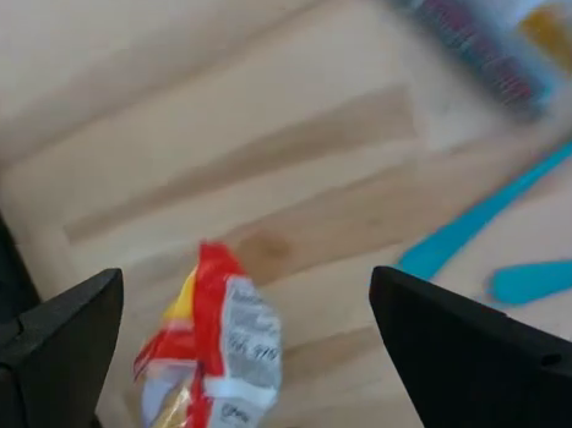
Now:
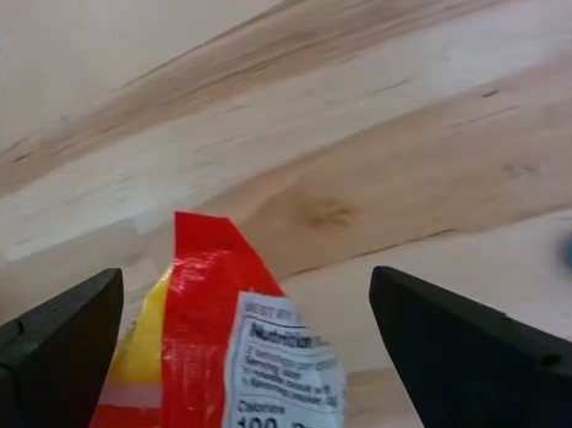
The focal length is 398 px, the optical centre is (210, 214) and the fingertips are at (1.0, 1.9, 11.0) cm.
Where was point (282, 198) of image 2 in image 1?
[252, 239]
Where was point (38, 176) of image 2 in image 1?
[112, 227]
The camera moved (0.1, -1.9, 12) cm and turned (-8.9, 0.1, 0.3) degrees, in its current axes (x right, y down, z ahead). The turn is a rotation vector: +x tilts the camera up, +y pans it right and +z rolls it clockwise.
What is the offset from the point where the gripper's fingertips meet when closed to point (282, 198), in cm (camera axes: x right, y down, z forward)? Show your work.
Same point in image 1: (252, 239)
Lens distortion: small
With the camera's turn undone = (252, 239) rotated by (8.9, -0.1, -0.3) degrees = (251, 177)
Shift in x = 251 − 282 = -31 px
Pixels from centre = 251 − 210 = 41 px
Depth = (focal length × move right − pixels from centre × move ahead) ÷ shift = (398 × 0.1 − 41 × 12) ÷ (-31) = (39.8 − 492) ÷ (-31) = -452.2 ÷ (-31) = 14.6 cm
Right of the camera = (x − centre x) × depth ÷ focal length = (282 − 210) × 14.6 ÷ 398 = 2.6 cm
Down from the camera = (y − centre y) × depth ÷ focal length = (198 − 214) × 14.6 ÷ 398 = -0.6 cm
From the fingertips = (right, down, depth) − fingertips = (2.6, -0.6, 14.6) − (1.0, 1.9, 11.0) = (1.6, -2.5, 3.6) cm
Between the fingers? no
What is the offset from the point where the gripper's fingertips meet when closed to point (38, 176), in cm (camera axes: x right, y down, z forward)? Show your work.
Same point in image 1: (112, 227)
Lens distortion: small
With the camera's turn undone = (112, 227) rotated by (8.9, -0.1, -0.3) degrees = (110, 165)
Shift in x = 110 − 38 = 72 px
Pixels from centre = 110 − 210 = -100 px
Depth = (focal length × move right − pixels from centre × move ahead) ÷ shift = (398 × 0.1 − (-100) × 12) ÷ 72 = (39.8 − (-1200)) ÷ 72 = 1239.8 ÷ 72 = 17.2 cm
Right of the camera = (x − centre x) × depth ÷ focal length = (38 − 210) × 17.2 ÷ 398 = -7.4 cm
Down from the camera = (y − centre y) × depth ÷ focal length = (176 − 214) × 17.2 ÷ 398 = -1.6 cm
From the fingertips = (right, down, depth) − fingertips = (-7.4, -1.6, 17.2) − (1.0, 1.9, 11.0) = (-8.4, -3.5, 6.2) cm
Between the fingers? no
